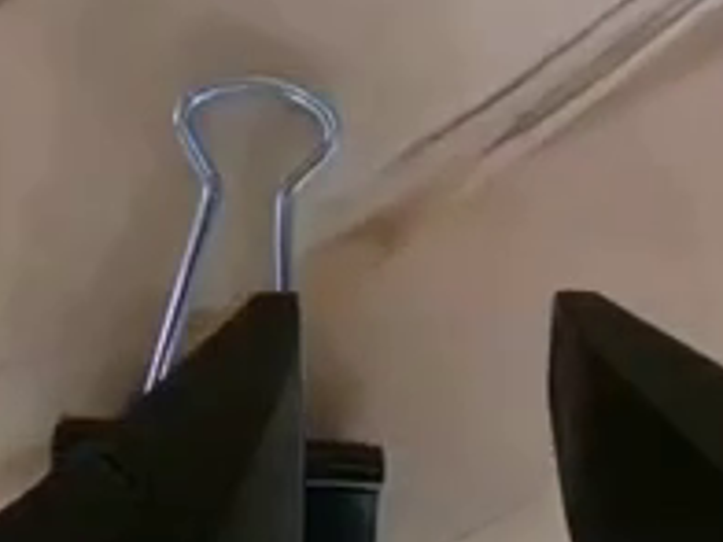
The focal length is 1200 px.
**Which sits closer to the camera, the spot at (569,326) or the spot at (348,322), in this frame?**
the spot at (569,326)

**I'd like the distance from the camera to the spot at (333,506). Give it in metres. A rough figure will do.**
0.12 m

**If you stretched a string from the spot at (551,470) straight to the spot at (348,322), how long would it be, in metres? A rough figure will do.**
0.03 m

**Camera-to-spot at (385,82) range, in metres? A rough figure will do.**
0.12 m

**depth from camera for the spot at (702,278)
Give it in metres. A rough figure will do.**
0.12 m

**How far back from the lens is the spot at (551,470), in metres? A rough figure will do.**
0.13 m

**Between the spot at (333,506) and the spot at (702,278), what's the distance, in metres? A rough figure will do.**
0.04 m

